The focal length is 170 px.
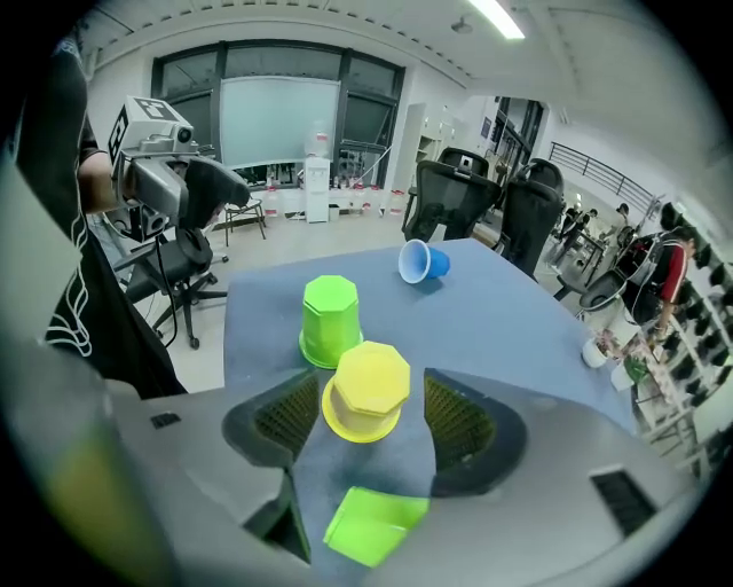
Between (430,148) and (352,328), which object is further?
(430,148)

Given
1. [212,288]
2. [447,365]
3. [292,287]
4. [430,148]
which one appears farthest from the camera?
[430,148]

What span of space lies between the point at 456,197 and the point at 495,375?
3.589 ft

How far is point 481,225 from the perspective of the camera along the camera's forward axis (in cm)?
296.8

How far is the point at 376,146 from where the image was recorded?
2.484m

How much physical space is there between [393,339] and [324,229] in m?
2.234

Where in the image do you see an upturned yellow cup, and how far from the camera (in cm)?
(367, 391), 8.9 cm

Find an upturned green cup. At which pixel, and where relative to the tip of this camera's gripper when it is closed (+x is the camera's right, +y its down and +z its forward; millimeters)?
[330,320], offset (-26, -27, 30)

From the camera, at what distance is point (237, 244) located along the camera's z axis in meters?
1.685

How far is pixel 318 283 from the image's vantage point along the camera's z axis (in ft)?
0.501

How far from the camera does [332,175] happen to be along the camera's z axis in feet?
8.061

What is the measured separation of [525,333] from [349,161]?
10.520ft

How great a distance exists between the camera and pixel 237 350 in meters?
0.165

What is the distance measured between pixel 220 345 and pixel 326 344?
1.139 m

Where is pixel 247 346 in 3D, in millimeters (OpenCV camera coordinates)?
(-143, 69, 171)

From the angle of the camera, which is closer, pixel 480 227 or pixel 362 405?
pixel 362 405

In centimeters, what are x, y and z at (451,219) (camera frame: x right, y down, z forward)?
(56.9, -47.8, 110.2)

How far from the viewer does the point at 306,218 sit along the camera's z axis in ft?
7.561

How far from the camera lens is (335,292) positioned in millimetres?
146
